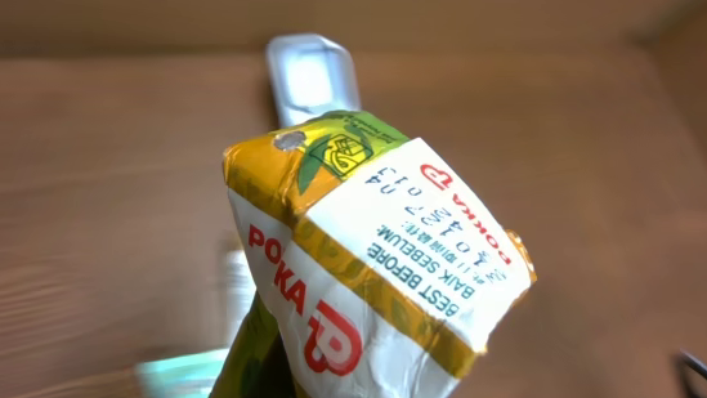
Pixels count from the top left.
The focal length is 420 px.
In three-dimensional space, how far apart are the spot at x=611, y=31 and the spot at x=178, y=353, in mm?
909 millimeters
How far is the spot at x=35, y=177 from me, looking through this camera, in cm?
44.1 centimeters
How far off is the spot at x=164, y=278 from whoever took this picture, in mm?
455 millimeters
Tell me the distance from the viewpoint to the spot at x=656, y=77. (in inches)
36.6 inches
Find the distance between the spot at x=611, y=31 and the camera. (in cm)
80.9 centimeters
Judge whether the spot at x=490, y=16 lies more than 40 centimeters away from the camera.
Yes
